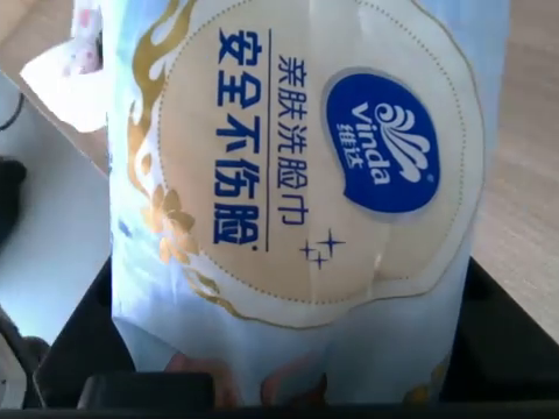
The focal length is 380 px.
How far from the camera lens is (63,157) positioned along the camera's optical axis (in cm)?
158.5

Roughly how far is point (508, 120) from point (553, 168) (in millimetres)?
55

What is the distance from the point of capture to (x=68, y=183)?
1.516 meters

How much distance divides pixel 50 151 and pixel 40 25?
1.098 meters

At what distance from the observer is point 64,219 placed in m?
1.452

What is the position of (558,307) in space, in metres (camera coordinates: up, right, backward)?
(-0.074, 0.207, -0.299)

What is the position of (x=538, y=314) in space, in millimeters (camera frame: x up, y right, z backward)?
(-80, 194, -301)

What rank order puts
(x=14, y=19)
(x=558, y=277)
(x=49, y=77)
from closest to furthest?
(x=558, y=277), (x=49, y=77), (x=14, y=19)

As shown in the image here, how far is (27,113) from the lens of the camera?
179.5 cm

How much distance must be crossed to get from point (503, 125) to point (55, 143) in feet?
5.918

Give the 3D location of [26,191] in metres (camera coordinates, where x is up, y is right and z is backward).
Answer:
(0.083, -1.159, -1.583)

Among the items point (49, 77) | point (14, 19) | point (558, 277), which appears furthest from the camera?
point (14, 19)

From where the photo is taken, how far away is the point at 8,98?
1.912 meters

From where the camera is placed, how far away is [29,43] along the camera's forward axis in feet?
2.276

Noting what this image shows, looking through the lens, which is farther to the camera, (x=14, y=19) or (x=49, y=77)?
(x=14, y=19)

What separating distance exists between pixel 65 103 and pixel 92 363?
0.503 meters

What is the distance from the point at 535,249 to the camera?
315 mm

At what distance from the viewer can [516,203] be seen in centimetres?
33.0

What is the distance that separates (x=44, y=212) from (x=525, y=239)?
168.8 centimetres

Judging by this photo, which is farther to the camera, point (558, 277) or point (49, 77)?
point (49, 77)

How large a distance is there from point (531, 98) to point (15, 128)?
216.1 centimetres

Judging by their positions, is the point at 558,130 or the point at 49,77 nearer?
the point at 558,130

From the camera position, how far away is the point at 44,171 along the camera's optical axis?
1592 mm
